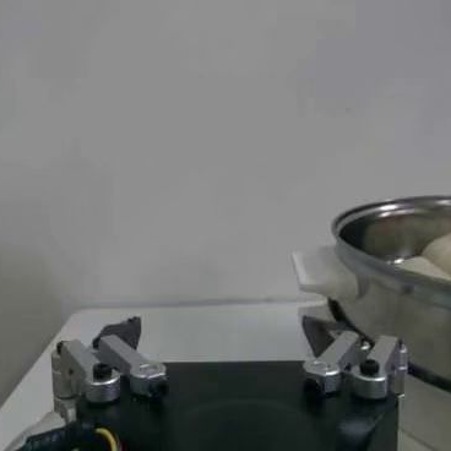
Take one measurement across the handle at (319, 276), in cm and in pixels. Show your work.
Real size ≈ 4.2 cm
Endpoints: (298, 281), (350, 270)
Size in pixels = √((350 - 298)² + (281 - 270)²) = 53 px
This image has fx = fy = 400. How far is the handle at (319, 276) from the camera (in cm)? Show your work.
Depth = focal length · real size / size in pixels = 400 · 4.2 / 53 = 31.7 cm
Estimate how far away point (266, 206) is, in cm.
68.8
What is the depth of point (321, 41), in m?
0.61
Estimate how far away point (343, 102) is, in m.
0.64
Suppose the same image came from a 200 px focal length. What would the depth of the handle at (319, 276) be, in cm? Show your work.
Depth = focal length · real size / size in pixels = 200 · 4.2 / 53 = 15.8 cm
